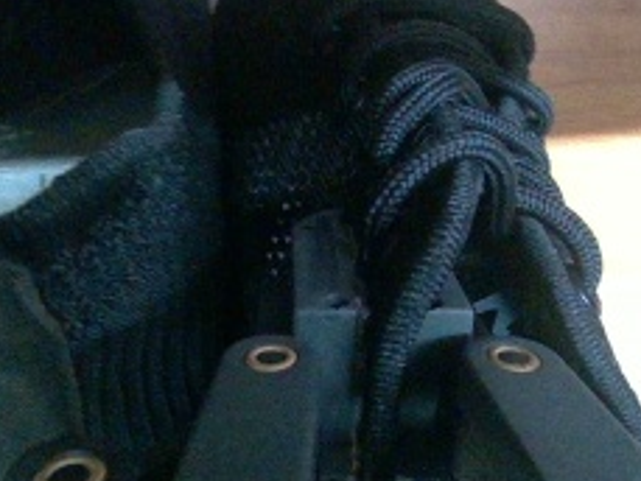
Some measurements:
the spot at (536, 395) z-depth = 0.067 m.
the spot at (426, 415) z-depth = 0.083 m.
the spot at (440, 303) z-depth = 0.082 m.
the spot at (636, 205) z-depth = 0.236 m.
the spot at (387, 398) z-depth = 0.081 m.
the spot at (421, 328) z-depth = 0.081 m.
